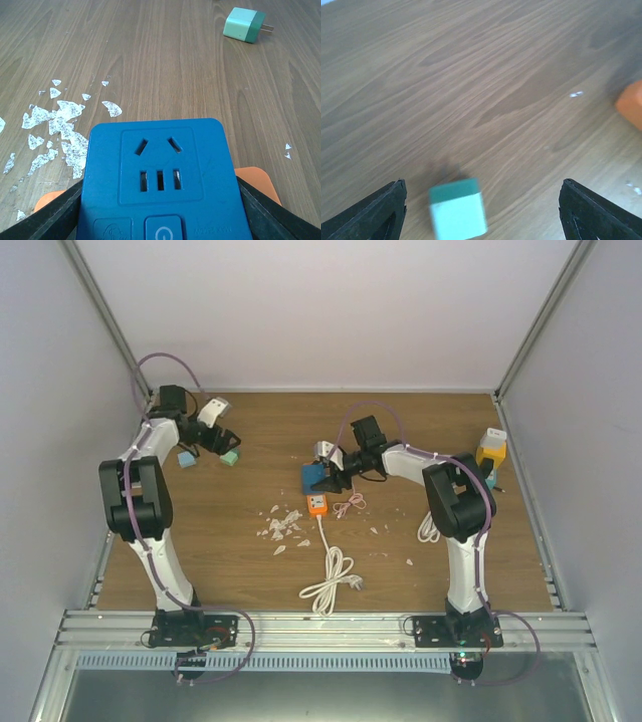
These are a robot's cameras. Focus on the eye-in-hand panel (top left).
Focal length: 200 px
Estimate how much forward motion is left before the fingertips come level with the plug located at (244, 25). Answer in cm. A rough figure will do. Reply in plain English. The along-axis distance from the fingertips to the plug located at (244, 25) works out to 21 centimeters.
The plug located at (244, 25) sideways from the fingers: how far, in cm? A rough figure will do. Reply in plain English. Compared with the fingertips, the plug located at (244, 25) sits off to the side by 11 centimeters to the right.
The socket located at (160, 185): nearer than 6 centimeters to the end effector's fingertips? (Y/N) Y.
